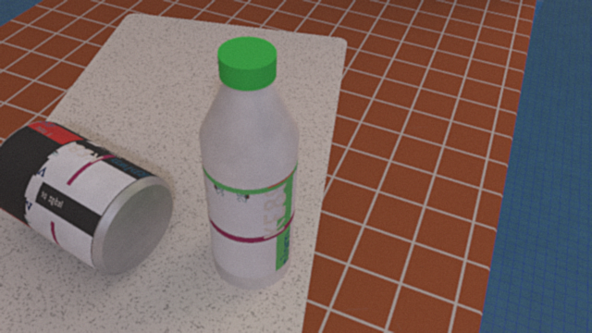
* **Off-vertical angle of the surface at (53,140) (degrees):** 79
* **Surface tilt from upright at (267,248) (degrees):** 0
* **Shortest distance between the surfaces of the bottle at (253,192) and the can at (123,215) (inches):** 1.3
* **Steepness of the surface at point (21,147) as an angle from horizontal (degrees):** 15
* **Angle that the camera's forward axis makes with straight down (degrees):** 45
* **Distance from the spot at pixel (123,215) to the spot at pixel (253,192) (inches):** 3.7
